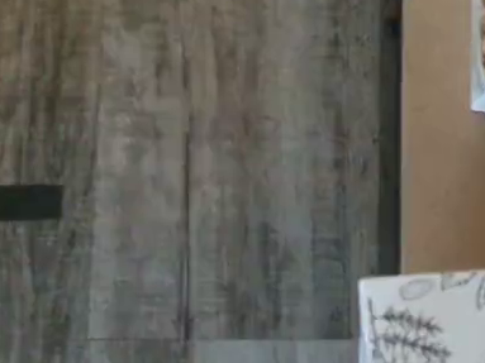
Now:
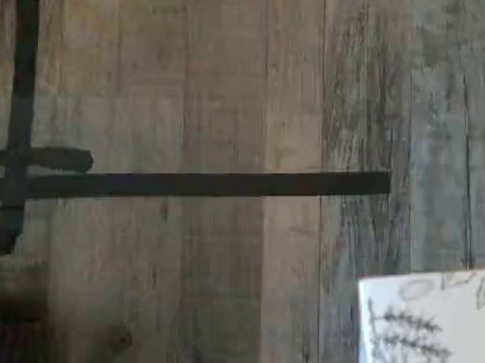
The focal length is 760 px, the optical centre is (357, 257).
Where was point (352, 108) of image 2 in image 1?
[8, 88]
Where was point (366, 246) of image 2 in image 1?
[19, 300]
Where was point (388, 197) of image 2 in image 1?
[57, 225]
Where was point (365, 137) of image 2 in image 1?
[25, 132]
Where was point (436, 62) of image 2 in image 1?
[140, 24]
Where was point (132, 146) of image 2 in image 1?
out of view
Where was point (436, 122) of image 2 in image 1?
[138, 111]
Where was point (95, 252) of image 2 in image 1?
out of view
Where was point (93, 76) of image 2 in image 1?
out of view
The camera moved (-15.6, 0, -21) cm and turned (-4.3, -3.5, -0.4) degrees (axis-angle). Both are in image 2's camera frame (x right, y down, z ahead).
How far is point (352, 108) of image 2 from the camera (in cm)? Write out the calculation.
In image 1: (8, 88)
Lens distortion: small
Without the rotation = (8, 88) rotated by (4.3, 3.5, 0.4) degrees = (58, 30)
Disparity in x = 58 - 352 = -294 px
Pixels from centre = 58 - 357 = -299 px
Depth = (focal length * move right - pixels from centre * move ahead) / disparity = (760 * (-15.6) - (-299) * (-21)) / (-294) = (-11856 - 6279) / (-294) = -18135 / (-294) = 61.7 cm
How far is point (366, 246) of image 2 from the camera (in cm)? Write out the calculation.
In image 1: (19, 300)
Lens distortion: small
Without the rotation = (19, 300) rotated by (4.3, 3.5, 0.4) degrees = (74, 240)
Disparity in x = 74 - 366 = -292 px
Pixels from centre = 74 - 357 = -283 px
Depth = (focal length * move right - pixels from centre * move ahead) / disparity = (760 * (-15.6) - (-283) * (-21)) / (-292) = (-11856 - 5943) / (-292) = -17799 / (-292) = 61.0 cm
